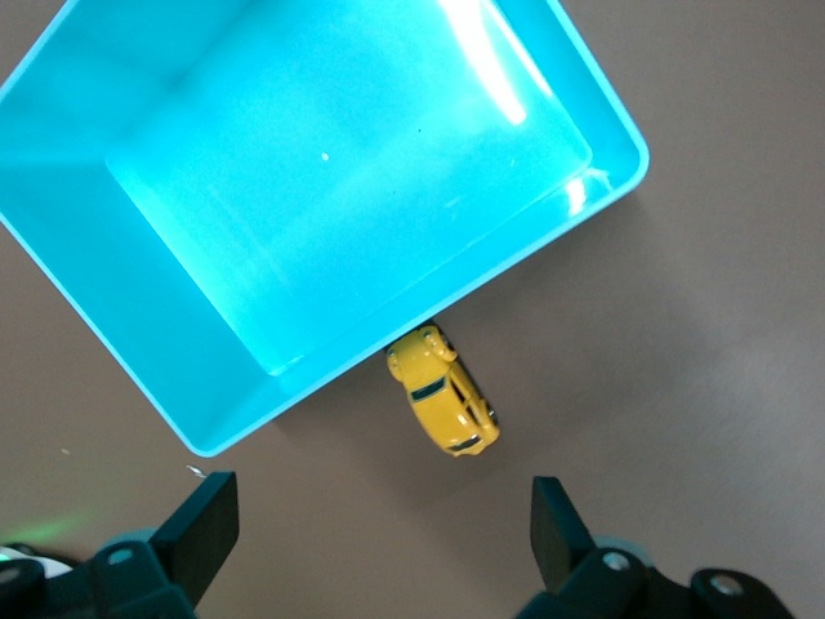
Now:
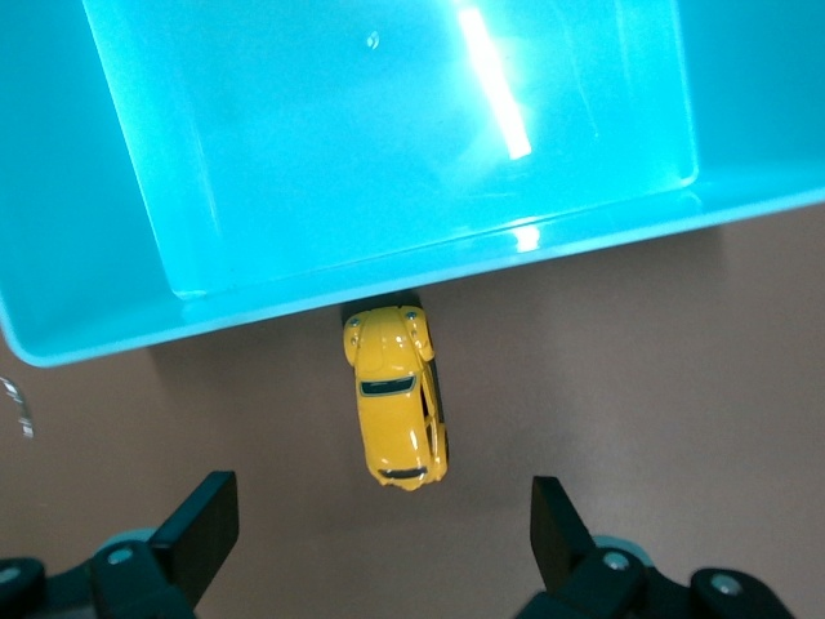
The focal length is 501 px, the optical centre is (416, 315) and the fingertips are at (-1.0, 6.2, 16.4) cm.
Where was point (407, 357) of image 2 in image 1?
[435, 365]
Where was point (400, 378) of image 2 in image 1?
[435, 381]
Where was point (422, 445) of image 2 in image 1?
[469, 421]
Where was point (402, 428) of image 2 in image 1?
[450, 415]
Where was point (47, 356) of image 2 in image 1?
[213, 448]
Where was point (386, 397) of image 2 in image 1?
[430, 398]
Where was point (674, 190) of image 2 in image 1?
[579, 173]
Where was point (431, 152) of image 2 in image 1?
[396, 215]
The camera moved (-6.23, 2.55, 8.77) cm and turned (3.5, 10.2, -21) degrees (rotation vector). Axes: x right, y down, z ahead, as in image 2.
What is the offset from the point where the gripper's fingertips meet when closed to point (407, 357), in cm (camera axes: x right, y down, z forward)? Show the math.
Same point in image 1: (435, 365)
Lens distortion: small
Without the rotation = (435, 365) rotated by (-3.5, -10.2, 21) degrees = (322, 383)
Disparity in x = 322 - 407 = -85 px
Pixels from centre = 322 - 416 = -94 px
Depth = (focal length * move right - pixels from centre * move ahead) / disparity = (501 * (-6.23) - (-94) * 8.77) / (-85) = (-3121.23 - (-824.38)) / (-85) = -2296.85 / (-85) = 27.0 cm
Right of the camera = (x - centre x) * depth / focal length = (407 - 416) * 27.0 / 501 = -0.5 cm
Down from the camera = (y - centre y) * depth / focal length = (357 - 315) * 27.0 / 501 = 2.3 cm
Offset = (right, down, depth) - fingertips = (-0.5, 2.3, 27.0) - (-1.0, 6.2, 16.4) = (0.5, -3.9, 10.6) cm
Between the fingers? no
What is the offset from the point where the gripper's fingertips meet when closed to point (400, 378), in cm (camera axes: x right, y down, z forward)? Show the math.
Same point in image 1: (435, 381)
Lens distortion: small
Without the rotation = (435, 381) rotated by (-3.5, -10.2, 21) degrees = (316, 399)
Disparity in x = 316 - 400 = -84 px
Pixels from centre = 316 - 416 = -100 px
Depth = (focal length * move right - pixels from centre * move ahead) / disparity = (501 * (-6.23) - (-100) * 8.77) / (-84) = (-3121.23 - (-877)) / (-84) = -2244.23 / (-84) = 26.7 cm
Right of the camera = (x - centre x) * depth / focal length = (400 - 416) * 26.7 / 501 = -0.9 cm
Down from the camera = (y - centre y) * depth / focal length = (378 - 315) * 26.7 / 501 = 3.4 cm
Offset = (right, down, depth) - fingertips = (-0.9, 3.4, 26.7) - (-1.0, 6.2, 16.4) = (0.1, -2.8, 10.3) cm
Between the fingers? no
